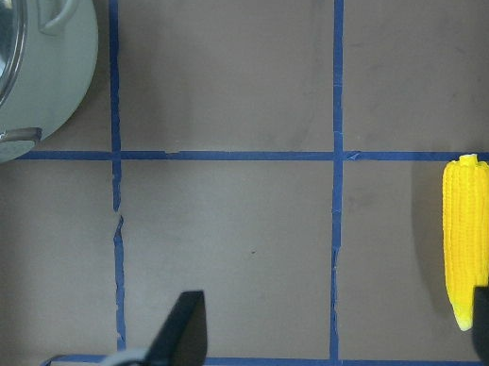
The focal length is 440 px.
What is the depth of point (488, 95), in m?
0.47
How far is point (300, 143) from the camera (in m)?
0.48
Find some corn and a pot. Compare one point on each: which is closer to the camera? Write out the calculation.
Corn: pixel (468, 181), depth ≈ 43.3 cm
Pot: pixel (49, 33), depth ≈ 35.8 cm
Depths: 35.8 < 43.3
Answer: pot
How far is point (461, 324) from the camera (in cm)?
46.4
